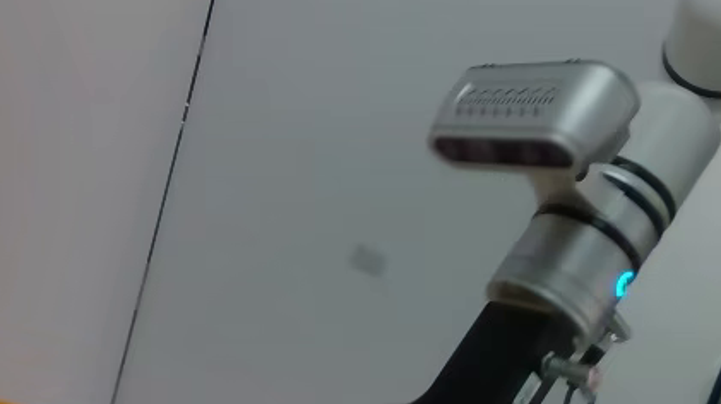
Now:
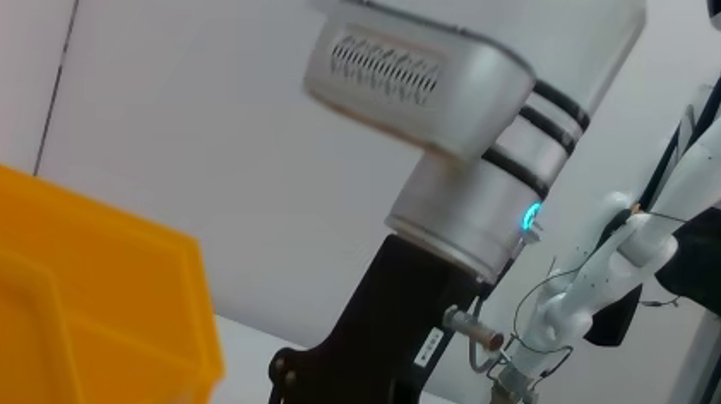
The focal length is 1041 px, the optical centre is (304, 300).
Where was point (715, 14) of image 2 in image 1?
out of view
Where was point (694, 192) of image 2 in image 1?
out of view
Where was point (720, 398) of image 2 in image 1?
out of view
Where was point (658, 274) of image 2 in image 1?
out of view
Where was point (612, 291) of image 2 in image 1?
out of view
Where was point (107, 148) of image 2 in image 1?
[171, 398]
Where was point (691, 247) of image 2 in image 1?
out of view
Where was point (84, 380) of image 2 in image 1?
out of view
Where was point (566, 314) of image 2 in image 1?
out of view
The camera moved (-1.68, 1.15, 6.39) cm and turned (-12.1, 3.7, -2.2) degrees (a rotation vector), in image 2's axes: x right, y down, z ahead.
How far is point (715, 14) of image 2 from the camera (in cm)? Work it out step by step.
In image 1: out of view, so can't triangulate
Depth ≈ 192.9 cm
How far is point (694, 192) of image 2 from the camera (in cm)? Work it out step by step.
In image 1: out of view, so can't triangulate
Depth ≈ 183.5 cm
